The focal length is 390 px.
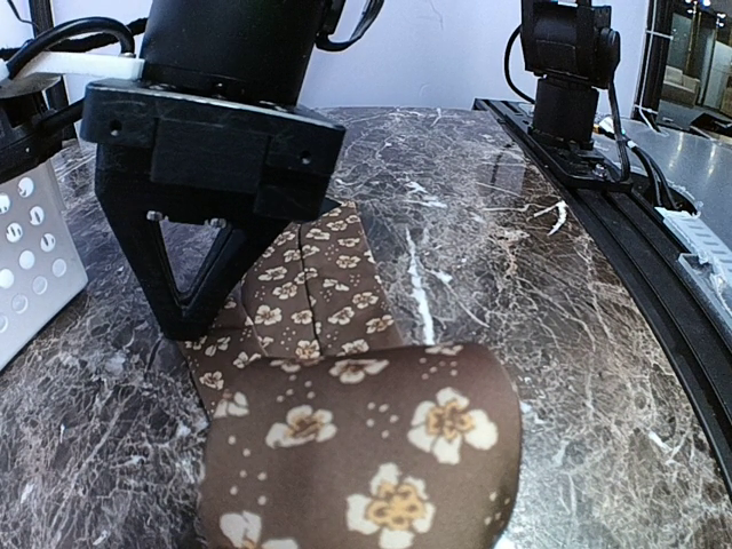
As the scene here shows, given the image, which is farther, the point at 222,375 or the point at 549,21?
the point at 549,21

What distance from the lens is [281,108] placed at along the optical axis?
93 millimetres

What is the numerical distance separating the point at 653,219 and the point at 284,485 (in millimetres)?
314

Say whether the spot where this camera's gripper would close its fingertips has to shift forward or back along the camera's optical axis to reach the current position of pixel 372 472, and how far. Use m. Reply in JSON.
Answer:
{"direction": "back", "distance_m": 0.047}

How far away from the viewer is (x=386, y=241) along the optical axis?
0.215 metres

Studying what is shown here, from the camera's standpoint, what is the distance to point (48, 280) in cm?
15.6

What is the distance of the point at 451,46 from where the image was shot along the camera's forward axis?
493 mm

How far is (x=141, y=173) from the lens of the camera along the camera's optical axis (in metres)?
0.099

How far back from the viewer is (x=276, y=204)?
0.098m

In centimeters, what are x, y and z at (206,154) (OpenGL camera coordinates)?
(-3.4, 2.7, -8.1)

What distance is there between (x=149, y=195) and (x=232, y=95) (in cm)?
3.9

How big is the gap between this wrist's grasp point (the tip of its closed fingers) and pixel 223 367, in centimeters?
7.5

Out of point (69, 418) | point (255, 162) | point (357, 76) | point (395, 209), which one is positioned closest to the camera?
point (255, 162)

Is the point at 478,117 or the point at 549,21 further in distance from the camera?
the point at 478,117

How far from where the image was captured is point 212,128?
0.258 ft

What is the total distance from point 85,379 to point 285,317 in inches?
3.75

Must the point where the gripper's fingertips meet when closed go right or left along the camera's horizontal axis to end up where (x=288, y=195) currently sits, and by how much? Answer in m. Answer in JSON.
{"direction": "left", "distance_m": 0.020}

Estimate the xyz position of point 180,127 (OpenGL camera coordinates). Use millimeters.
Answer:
(-38, 32, -76)

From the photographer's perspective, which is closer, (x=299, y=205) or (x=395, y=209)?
(x=299, y=205)

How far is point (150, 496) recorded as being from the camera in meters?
0.070

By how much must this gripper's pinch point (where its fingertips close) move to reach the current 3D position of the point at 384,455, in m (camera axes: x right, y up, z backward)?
(0.001, 0.031, 0.046)

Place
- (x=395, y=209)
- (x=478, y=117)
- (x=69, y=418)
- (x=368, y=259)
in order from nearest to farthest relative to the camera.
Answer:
(x=69, y=418), (x=368, y=259), (x=395, y=209), (x=478, y=117)

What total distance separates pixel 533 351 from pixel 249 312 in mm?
122

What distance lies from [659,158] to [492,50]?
28.8 cm

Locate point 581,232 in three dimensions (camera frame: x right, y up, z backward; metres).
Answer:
(0.143, 0.028, -0.220)

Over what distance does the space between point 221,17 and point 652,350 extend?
205 millimetres

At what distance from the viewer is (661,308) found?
0.161 m
